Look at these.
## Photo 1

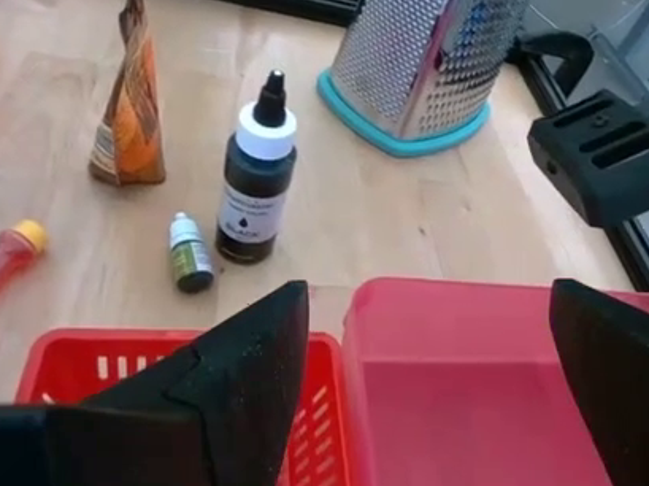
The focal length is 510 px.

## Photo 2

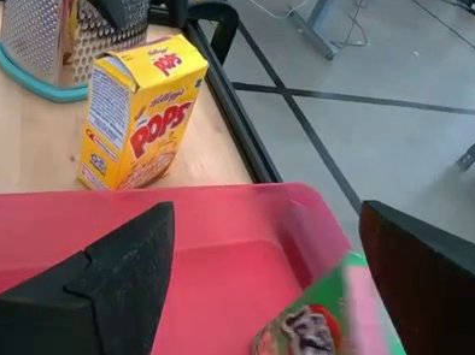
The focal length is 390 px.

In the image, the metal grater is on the left.
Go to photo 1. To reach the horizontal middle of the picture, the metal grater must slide left.
